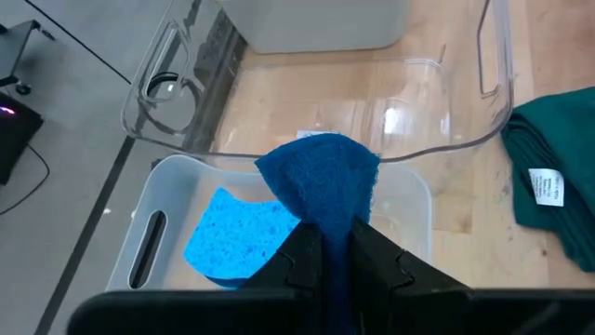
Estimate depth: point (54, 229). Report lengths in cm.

147.0 centimeters

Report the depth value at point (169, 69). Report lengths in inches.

10.2 inches

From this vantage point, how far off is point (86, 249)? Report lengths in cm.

136.9 centimeters

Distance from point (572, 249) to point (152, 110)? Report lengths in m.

0.325 meters

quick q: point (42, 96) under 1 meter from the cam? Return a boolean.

false

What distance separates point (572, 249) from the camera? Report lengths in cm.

20.3 centimeters

